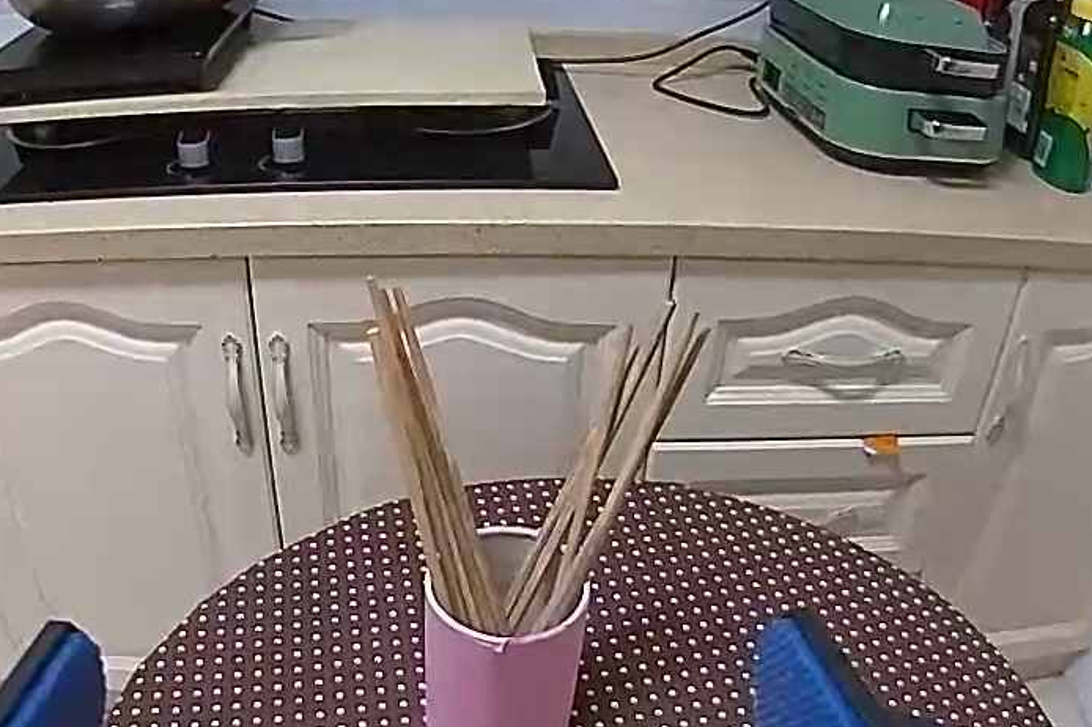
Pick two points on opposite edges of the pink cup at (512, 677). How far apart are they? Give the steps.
True size ≈ 7.5 cm
Edge pixels: (423, 675), (576, 680)
Apparent size = √((576 − 423)² + (680 − 675)²) = 153 px
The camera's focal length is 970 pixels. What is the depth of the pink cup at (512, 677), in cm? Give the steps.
Distance from the camera = focal length × true size / apparent size = 970 × 7.5 / 153 = 47.5 cm
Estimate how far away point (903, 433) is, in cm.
99.2
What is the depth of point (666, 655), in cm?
54.6
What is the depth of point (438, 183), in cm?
92.3
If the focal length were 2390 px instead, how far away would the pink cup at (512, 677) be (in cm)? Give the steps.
Distance from the camera = focal length × true size / apparent size = 2390 × 7.5 / 153 = 117.2 cm
